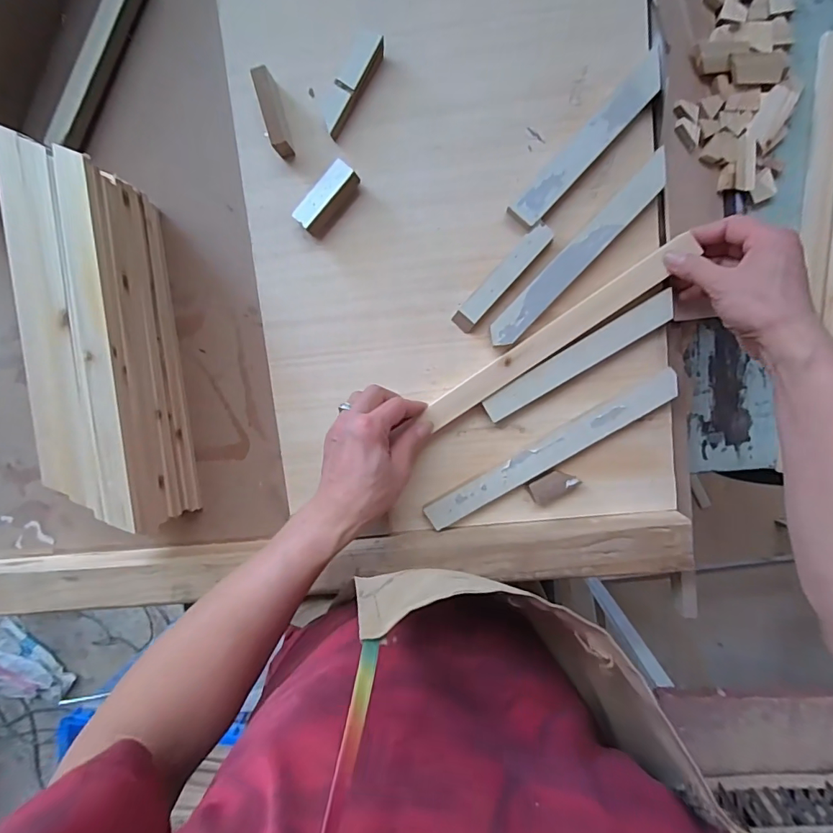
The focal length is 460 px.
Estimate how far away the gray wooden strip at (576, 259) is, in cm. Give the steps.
Endpoints: (665, 164), (492, 345)
True size ≈ 25.3 cm
Size in pixels = √((665 − 492)² + (345 − 164)²) = 250 px
Distance = focal length × true size ÷ size in pixels = 460 × 25.3 ÷ 250 = 46.6 cm
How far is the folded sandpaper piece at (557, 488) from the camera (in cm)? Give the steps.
Endpoints: (534, 502), (577, 478)
True size ≈ 5.3 cm
Size in pixels = √((577 − 534)² + (502 − 478)²) = 49 px
Distance = focal length × true size ÷ size in pixels = 460 × 5.3 ÷ 49 = 49.8 cm
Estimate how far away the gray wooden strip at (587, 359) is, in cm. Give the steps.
Endpoints: (487, 412), (672, 302)
True size ≈ 22.3 cm
Size in pixels = √((672 − 487)² + (412 − 302)²) = 215 px
Distance = focal length × true size ÷ size in pixels = 460 × 22.3 ÷ 215 = 47.7 cm
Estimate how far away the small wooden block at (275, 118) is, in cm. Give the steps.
Endpoints: (260, 65), (286, 160)
True size ≈ 10.0 cm
Size in pixels = √((286 − 260)² + (160 − 65)²) = 98 px
Distance = focal length × true size ÷ size in pixels = 460 × 10.0 ÷ 98 = 46.9 cm
